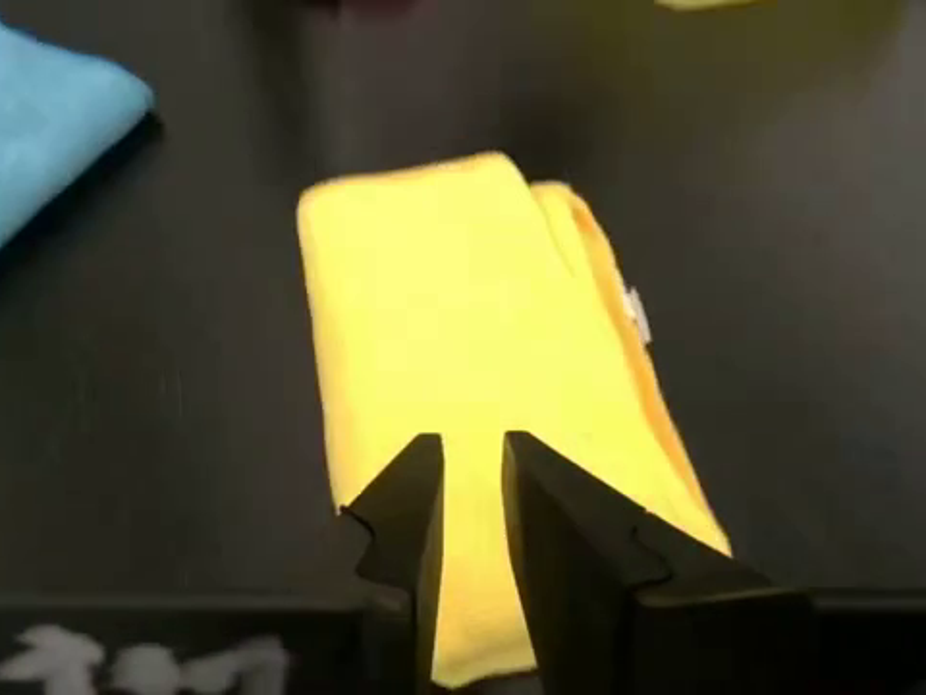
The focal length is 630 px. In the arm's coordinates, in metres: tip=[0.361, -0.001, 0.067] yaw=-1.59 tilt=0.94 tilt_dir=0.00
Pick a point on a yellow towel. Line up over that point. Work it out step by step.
Yellow towel: pixel (477, 344)
Going straight down, the gripper lands at: (455, 569)
Error right in the image: about 0.011 m
Error up in the image: about 0.071 m
Image right, in the arm's axes = (cos(yaw), sin(yaw)) = (cos(-1.59), sin(-1.59)) = (-0.019, -1.000)
Image up, in the arm's axes = (-sin(yaw), cos(yaw)) = (1.000, -0.019)
Move = error right * image right + error up * image up = 0.011 * (-0.019, -1.000) + 0.071 * (1.000, -0.019) = (0.071, -0.012) m
Goal = tip + move = (0.361, -0.001) + (0.071, -0.012) = (0.432, -0.013) m
Length of the move = sqrt(0.071^2 + (-0.012)^2) = 0.072 m
Lined up before the move (within 0.02 m)? 0.072 >= 0.02, so no
